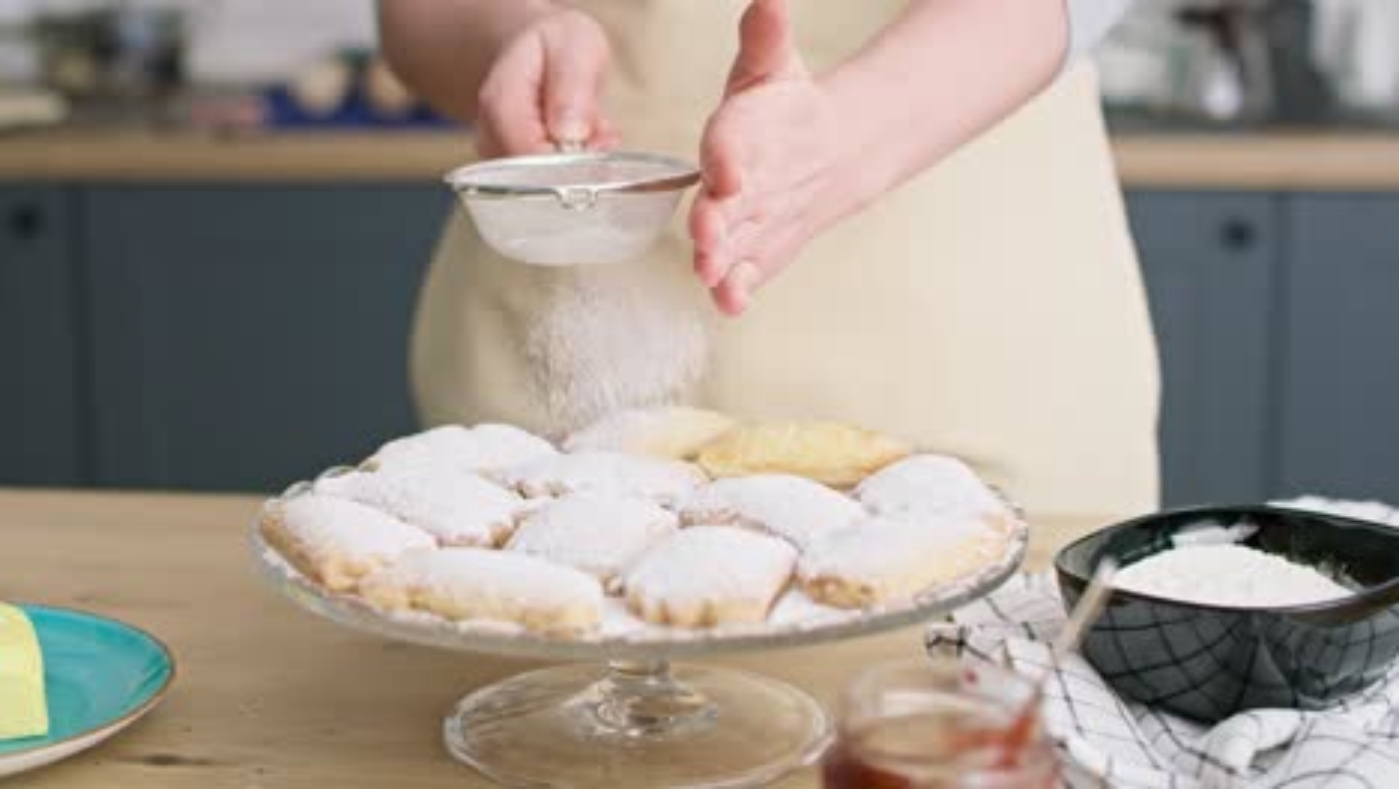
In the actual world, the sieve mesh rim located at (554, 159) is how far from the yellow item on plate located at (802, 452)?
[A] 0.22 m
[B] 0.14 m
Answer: A
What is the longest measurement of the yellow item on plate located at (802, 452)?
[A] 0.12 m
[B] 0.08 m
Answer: B
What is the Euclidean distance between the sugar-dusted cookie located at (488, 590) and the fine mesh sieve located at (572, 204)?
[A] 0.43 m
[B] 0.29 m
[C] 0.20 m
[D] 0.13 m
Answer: B
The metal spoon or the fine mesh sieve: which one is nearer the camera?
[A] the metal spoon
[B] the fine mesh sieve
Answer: A
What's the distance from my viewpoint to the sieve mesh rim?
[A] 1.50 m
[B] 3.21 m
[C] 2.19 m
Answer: A
